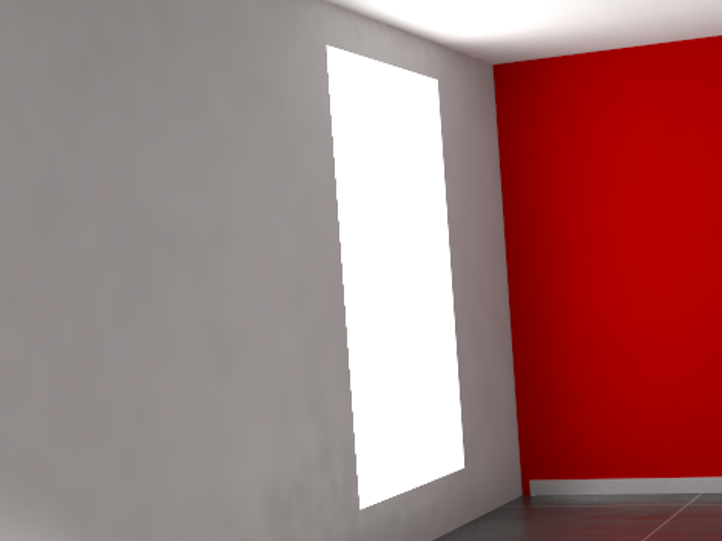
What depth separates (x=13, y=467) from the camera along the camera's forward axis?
13.6 feet

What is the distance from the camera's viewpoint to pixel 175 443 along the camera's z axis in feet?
16.2

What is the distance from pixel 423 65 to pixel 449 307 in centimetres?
129

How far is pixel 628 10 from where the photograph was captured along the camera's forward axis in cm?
680

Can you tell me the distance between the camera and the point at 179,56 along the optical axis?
5.15 meters

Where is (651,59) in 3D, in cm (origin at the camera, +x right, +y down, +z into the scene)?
(167, -122, 781)

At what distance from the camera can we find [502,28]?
7.12 m

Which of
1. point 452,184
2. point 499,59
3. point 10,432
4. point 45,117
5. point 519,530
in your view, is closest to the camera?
point 10,432

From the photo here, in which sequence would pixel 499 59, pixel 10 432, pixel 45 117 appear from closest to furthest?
pixel 10 432, pixel 45 117, pixel 499 59

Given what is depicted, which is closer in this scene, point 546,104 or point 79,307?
point 79,307

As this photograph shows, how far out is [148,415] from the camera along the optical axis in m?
4.79

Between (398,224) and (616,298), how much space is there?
1.40 m

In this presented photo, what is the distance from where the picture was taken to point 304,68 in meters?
6.04

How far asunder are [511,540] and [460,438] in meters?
0.81

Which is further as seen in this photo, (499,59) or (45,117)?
(499,59)

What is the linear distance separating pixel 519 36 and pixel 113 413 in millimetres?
3645

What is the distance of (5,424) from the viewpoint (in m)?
4.15

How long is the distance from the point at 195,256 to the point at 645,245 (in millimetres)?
3517

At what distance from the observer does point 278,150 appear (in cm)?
577

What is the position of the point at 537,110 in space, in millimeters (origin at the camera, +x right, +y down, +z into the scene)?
(1049, -951, 8111)

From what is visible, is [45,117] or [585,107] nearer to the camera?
[45,117]

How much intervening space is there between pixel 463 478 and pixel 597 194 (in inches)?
74.0

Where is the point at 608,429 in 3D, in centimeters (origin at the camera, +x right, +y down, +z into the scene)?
(146, 94, 794)
